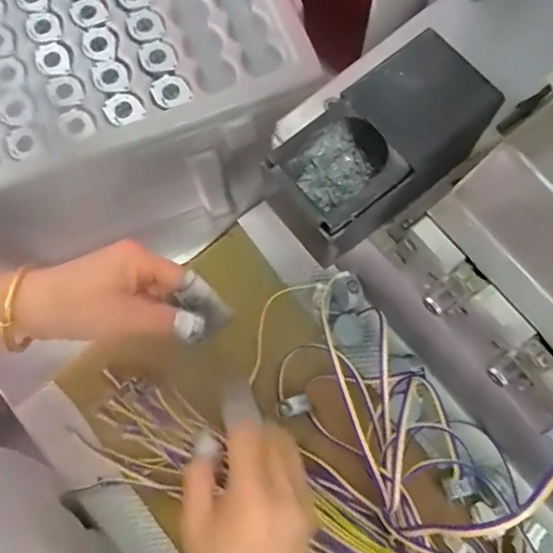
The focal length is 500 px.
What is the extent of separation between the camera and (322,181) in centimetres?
29.6

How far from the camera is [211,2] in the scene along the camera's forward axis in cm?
38.6

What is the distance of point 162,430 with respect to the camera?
1.169 ft

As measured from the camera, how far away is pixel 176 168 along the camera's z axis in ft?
1.265

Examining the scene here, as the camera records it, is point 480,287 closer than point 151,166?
Yes

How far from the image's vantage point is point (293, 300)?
1.295 ft

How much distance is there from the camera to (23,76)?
37.3cm

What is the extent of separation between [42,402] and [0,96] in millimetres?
230

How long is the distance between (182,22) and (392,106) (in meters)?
0.213

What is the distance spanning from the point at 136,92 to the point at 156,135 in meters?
0.049

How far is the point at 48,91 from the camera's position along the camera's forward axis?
37.0cm

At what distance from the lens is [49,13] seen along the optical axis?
38.3 centimetres

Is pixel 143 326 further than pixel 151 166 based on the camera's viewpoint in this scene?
No

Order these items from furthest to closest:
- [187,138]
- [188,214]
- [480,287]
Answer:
[188,214]
[187,138]
[480,287]

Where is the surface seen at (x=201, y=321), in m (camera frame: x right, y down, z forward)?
(-0.050, 0.029, 0.332)

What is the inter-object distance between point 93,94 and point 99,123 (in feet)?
0.083

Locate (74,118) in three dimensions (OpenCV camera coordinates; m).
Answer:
(-0.145, -0.114, 0.363)

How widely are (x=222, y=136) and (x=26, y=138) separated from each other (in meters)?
0.138

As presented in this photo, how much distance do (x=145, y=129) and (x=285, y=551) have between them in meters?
0.276

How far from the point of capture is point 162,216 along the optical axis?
463mm

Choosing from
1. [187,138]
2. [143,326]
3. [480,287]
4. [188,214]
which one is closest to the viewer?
[480,287]

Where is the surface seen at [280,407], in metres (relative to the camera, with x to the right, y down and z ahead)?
(0.003, 0.094, 0.365)

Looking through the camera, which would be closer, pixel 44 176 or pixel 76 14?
pixel 44 176
